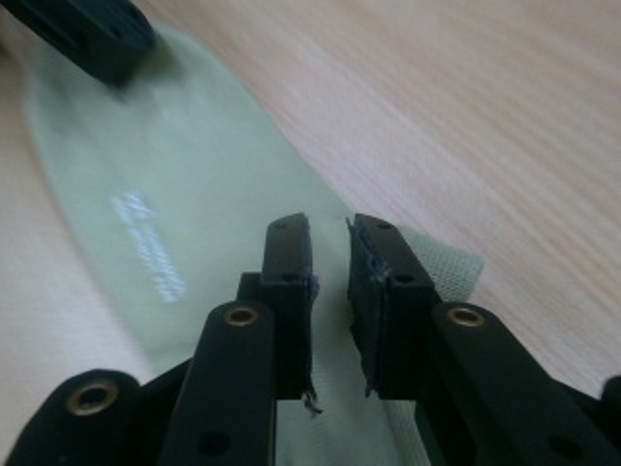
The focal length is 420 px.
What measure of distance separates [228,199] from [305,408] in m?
0.065

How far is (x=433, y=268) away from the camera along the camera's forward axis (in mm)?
114

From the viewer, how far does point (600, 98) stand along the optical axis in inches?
6.31

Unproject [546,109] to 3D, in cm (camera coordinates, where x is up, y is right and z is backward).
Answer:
(4.5, 8.6, -15.8)

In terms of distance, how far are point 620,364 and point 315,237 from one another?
9.1cm

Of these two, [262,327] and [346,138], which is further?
[346,138]

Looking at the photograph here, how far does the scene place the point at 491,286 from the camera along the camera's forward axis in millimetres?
129

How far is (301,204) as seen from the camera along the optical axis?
0.127 m

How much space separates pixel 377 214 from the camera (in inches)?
5.49

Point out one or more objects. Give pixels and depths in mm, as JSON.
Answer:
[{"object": "sock", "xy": [167, 175], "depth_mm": 132}]

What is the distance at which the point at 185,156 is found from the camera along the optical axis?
5.41 inches

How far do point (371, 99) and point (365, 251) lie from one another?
0.089m

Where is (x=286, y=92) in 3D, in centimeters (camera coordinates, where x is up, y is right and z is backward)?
(5.4, -0.9, -16.1)

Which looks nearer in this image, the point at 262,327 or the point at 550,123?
the point at 262,327

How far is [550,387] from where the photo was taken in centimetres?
5.7

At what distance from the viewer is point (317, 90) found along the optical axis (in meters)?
0.161

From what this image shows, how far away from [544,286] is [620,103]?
8.1cm

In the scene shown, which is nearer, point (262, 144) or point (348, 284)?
point (348, 284)
